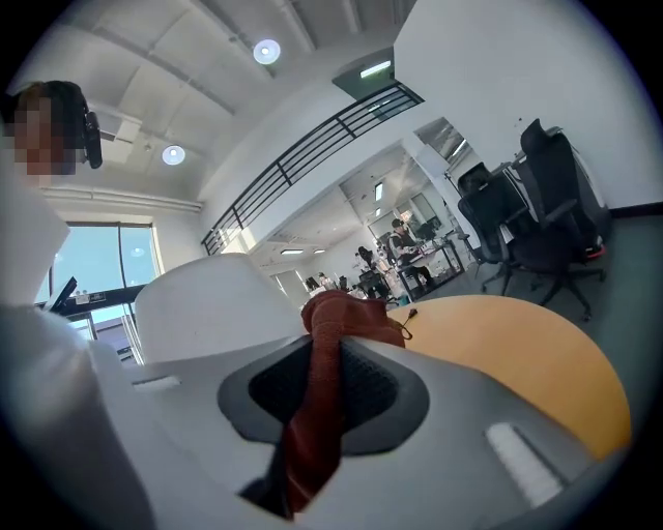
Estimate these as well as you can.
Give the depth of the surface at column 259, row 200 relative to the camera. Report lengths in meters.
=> Its depth is about 2.97 meters.
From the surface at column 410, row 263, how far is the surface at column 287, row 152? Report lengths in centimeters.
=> 304 centimeters or so.
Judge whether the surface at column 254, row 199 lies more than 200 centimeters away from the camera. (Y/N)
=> Y.
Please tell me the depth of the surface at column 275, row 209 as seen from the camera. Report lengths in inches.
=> Roughly 106 inches.
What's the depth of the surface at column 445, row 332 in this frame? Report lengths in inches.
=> Around 14 inches.
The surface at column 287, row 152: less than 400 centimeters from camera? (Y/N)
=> Y.
